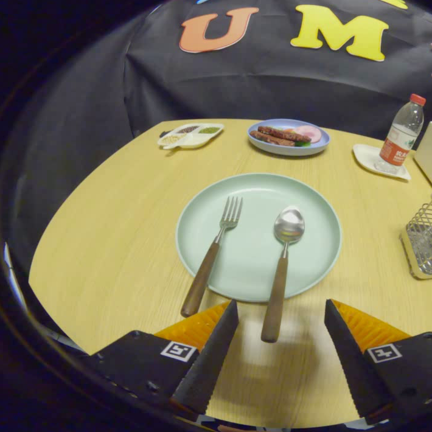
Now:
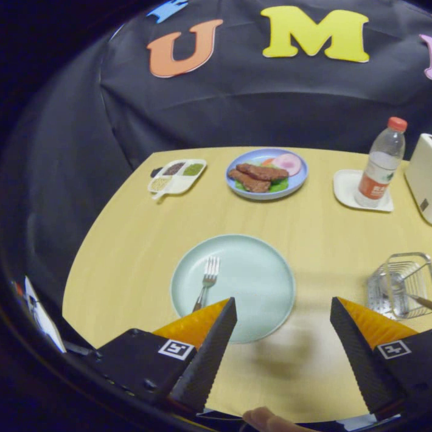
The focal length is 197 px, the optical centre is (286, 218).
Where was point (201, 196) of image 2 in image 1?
[217, 151]
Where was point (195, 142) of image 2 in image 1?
[208, 115]
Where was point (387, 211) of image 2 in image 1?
[406, 180]
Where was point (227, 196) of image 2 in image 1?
[247, 151]
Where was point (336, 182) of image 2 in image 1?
[356, 152]
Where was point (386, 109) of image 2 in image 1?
[395, 103]
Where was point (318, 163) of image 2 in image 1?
[336, 137]
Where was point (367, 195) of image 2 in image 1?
[389, 160]
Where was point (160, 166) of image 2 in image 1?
[170, 129]
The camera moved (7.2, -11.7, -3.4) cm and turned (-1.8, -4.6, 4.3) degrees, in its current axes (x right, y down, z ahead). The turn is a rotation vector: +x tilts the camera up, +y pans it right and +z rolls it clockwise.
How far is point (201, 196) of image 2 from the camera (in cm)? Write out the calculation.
Match in image 1: (217, 151)
Lens distortion: too large to triangulate
Depth by eye ≈ 45.0 cm
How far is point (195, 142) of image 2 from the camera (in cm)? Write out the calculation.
Match in image 1: (208, 115)
Lens distortion: too large to triangulate
Depth by eye ≈ 71.0 cm
